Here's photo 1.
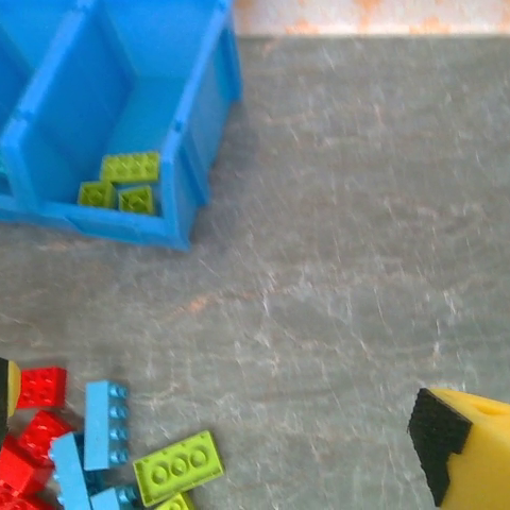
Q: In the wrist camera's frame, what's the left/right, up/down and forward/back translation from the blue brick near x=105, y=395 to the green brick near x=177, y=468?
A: right 5.8 centimeters, down 5.1 centimeters, back 1.2 centimeters
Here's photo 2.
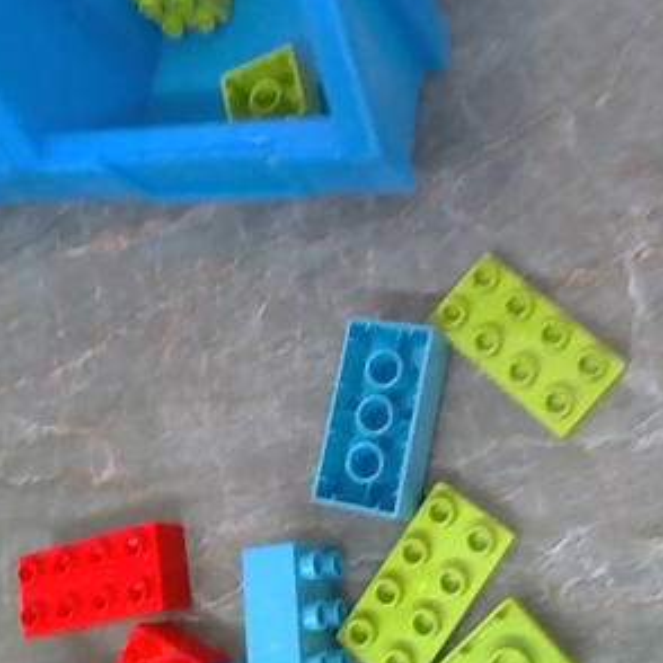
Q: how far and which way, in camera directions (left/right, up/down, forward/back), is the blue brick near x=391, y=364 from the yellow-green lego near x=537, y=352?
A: left 4.9 centimeters, down 0.4 centimeters, forward 1.2 centimeters
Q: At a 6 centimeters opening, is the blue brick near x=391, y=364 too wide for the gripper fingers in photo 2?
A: no
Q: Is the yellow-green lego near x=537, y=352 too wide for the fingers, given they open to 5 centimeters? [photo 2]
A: no
